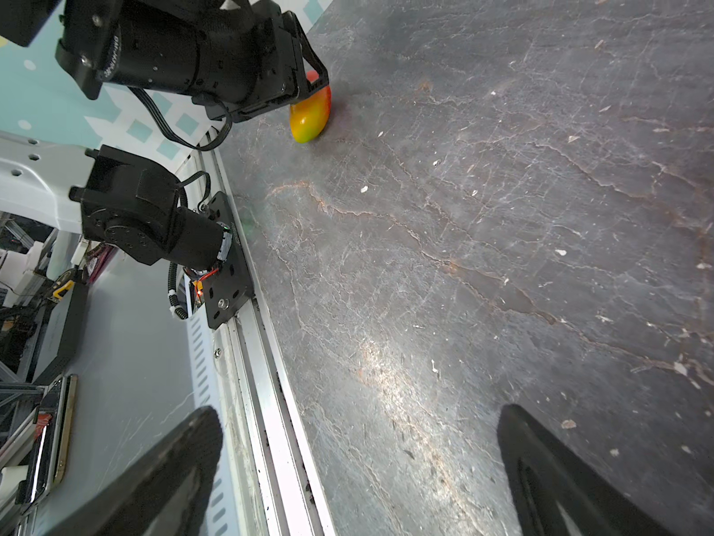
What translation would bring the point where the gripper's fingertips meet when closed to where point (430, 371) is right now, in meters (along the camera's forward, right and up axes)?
(0.107, 0.049, -0.018)

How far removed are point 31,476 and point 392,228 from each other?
65.0cm

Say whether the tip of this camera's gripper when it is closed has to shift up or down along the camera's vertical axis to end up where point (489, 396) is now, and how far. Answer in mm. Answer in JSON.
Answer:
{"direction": "down", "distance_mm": 24}

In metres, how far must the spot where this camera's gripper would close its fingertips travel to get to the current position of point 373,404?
0.132

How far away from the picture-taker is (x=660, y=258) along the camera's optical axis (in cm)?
15.4

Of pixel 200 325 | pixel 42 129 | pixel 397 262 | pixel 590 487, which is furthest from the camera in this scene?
pixel 42 129

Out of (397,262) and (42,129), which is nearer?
(397,262)

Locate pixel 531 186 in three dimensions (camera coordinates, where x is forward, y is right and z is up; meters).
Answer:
(0.202, 0.120, 0.053)

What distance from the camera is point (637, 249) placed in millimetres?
161

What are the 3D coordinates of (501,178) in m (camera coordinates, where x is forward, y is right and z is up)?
(0.217, 0.106, 0.061)

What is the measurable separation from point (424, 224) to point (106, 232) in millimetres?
285

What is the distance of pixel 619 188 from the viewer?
0.569 ft

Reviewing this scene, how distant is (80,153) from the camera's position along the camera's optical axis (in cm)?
27.8

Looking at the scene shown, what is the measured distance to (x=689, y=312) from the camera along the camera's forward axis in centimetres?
14.3

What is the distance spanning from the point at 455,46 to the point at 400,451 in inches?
13.02

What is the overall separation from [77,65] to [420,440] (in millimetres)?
308

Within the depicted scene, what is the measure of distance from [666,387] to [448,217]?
14.7 centimetres

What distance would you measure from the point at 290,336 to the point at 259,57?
23.1cm

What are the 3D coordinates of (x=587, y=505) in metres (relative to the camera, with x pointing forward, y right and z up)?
(0.064, 0.049, -0.047)

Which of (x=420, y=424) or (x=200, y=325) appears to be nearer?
(x=420, y=424)

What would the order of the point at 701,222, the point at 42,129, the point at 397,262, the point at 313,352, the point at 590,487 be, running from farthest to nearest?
the point at 42,129, the point at 313,352, the point at 397,262, the point at 701,222, the point at 590,487

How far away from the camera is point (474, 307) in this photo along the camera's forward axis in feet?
0.656

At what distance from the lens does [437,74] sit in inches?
11.20

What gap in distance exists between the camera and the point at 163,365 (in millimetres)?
396

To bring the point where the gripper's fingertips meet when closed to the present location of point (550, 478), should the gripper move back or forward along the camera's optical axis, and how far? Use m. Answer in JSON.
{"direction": "back", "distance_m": 0.019}

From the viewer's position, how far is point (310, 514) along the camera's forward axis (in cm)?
22.3

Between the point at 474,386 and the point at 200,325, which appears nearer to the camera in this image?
the point at 474,386
